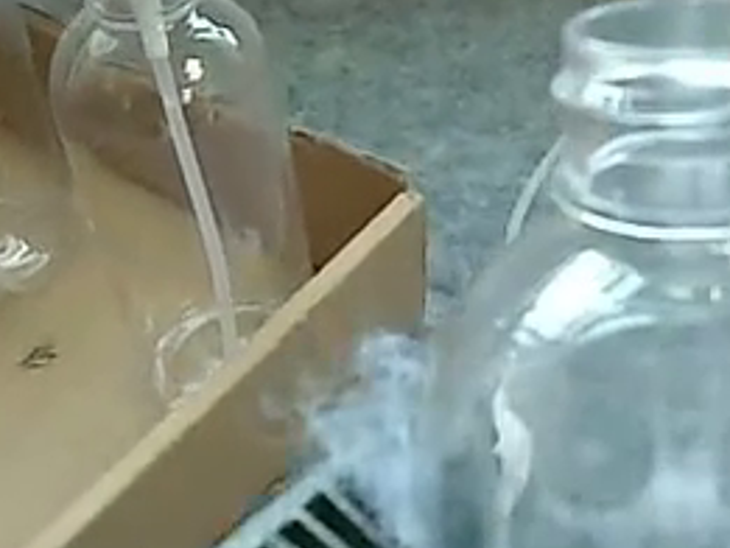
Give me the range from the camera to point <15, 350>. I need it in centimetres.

Estimated at 32.1 centimetres.

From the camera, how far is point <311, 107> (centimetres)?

Around 39.0 centimetres.

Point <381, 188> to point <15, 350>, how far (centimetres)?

They're about 10.0 centimetres apart.

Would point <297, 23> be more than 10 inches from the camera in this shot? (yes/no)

yes

